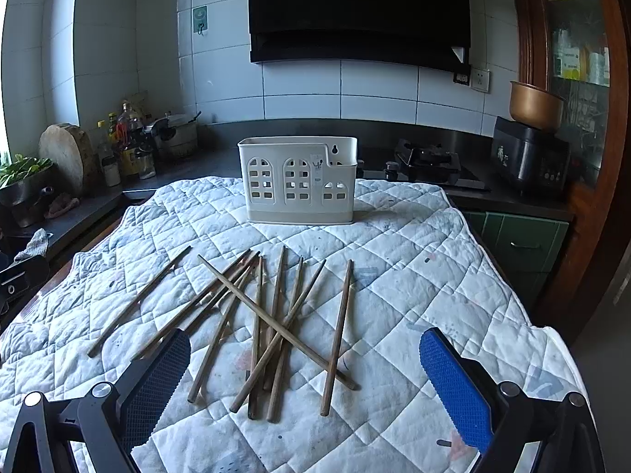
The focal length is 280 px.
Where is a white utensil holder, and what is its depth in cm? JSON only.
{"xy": [299, 180], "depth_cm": 45.0}
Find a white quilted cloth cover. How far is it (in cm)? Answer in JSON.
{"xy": [363, 470], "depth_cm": 16.3}
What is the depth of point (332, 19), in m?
0.79
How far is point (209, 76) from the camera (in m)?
1.04
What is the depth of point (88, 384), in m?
0.21
